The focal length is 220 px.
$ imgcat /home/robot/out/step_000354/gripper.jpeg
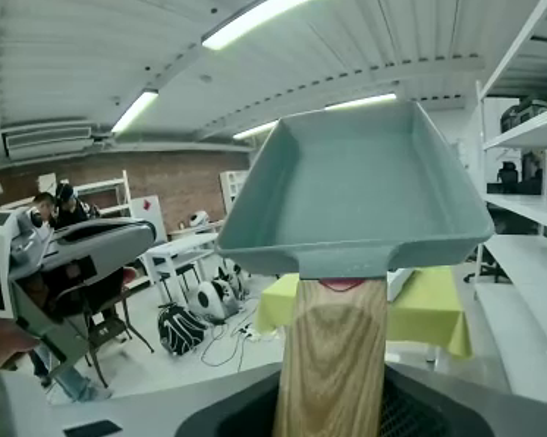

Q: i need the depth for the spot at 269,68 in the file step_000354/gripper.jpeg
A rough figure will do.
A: 2.9 meters.
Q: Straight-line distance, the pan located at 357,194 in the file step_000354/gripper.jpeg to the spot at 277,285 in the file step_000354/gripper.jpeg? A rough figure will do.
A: 0.9 meters.
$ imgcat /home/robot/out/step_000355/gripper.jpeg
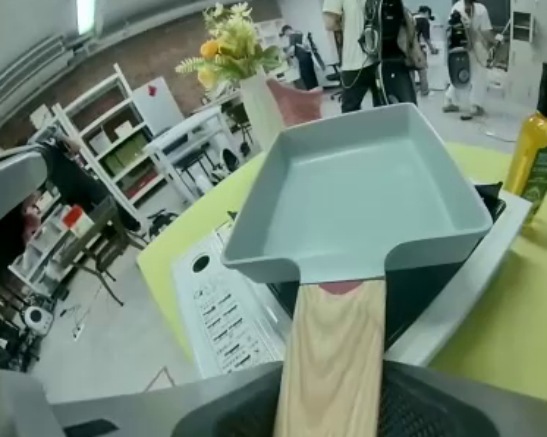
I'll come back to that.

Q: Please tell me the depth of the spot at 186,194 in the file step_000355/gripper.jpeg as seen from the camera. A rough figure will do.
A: 2.3 meters.
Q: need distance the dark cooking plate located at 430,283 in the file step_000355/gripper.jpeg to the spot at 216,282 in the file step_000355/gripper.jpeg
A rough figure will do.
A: 0.2 meters.
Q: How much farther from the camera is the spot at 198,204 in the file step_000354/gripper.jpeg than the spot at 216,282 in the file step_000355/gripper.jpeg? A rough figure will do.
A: 5.4 meters.
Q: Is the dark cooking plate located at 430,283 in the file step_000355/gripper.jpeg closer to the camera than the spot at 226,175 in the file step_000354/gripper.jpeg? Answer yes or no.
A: Yes.
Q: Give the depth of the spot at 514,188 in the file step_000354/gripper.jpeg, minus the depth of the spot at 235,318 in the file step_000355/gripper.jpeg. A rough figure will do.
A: 2.5 meters.
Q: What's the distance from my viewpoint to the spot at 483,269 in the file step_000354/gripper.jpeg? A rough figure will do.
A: 1.7 meters.
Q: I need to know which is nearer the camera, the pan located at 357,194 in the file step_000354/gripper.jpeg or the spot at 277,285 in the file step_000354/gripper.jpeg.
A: The pan located at 357,194 in the file step_000354/gripper.jpeg.
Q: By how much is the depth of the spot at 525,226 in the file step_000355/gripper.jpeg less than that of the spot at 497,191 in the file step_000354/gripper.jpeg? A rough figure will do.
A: 2.9 meters.
